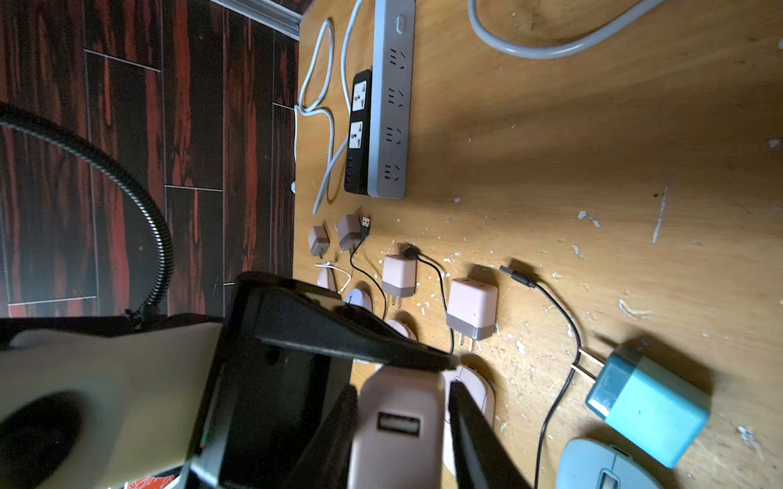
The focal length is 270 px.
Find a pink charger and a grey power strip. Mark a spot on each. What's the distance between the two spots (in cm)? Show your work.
Pink charger: pixel (396, 448), depth: about 7.3 cm
Grey power strip: pixel (392, 106), depth: about 33.1 cm
Gap across the image: about 20.5 cm
Depth gap = 33.1 - 7.3 = 25.8 cm
Straight-line distance = sqrt(gap across the image^2 + depth gap^2) = sqrt(20.5^2 + 25.8^2) = 33.0 cm
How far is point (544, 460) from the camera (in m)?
0.22
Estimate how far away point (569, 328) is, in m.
0.21
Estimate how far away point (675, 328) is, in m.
0.16
